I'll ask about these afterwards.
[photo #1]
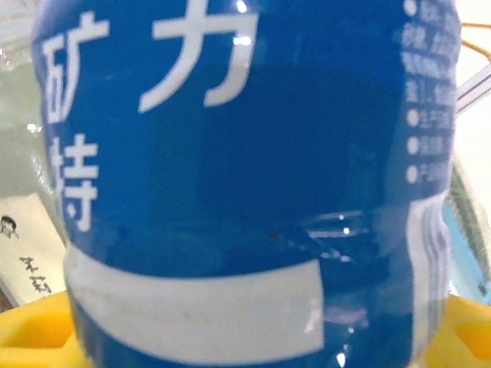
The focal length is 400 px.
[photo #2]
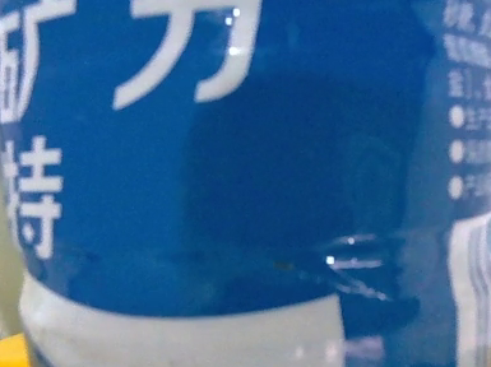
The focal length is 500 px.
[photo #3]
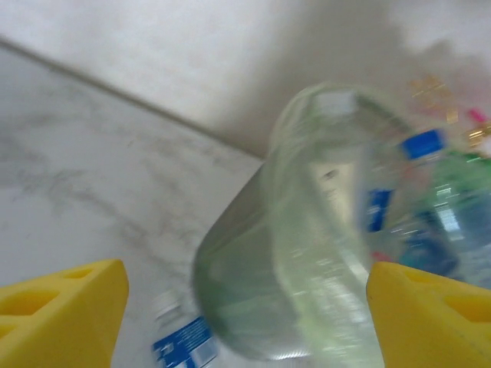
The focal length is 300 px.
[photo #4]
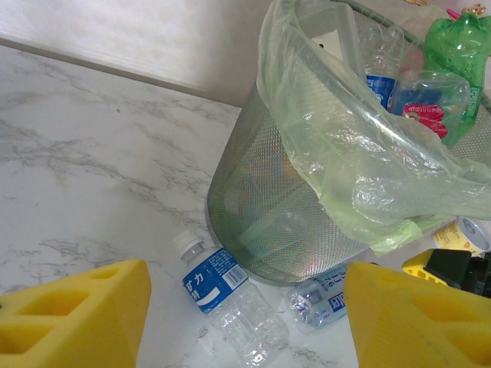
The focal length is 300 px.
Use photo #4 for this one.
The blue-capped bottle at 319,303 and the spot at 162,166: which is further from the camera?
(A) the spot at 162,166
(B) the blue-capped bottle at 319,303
(A)
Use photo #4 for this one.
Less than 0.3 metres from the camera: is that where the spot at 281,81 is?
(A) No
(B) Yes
(B)
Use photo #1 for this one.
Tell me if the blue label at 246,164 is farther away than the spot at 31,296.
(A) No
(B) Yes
(A)
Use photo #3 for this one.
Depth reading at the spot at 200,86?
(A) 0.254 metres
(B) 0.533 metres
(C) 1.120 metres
(B)
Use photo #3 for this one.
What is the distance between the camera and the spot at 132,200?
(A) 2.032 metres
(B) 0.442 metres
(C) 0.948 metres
(B)
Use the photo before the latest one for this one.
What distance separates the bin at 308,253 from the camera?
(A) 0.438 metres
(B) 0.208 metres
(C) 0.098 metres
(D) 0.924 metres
(B)
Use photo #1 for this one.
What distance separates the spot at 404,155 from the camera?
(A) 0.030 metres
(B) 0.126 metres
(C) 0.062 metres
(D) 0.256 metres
(C)
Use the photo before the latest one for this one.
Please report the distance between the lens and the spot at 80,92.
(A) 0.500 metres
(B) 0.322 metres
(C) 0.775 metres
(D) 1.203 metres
(A)
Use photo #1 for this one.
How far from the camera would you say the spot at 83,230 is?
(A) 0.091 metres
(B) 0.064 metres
(B)
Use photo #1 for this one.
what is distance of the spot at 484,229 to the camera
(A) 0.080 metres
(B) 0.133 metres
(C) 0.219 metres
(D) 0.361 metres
(C)
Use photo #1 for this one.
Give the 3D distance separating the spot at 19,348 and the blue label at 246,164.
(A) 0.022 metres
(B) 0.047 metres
(B)
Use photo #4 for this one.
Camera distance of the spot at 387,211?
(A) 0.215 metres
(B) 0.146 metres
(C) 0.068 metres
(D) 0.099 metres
(A)
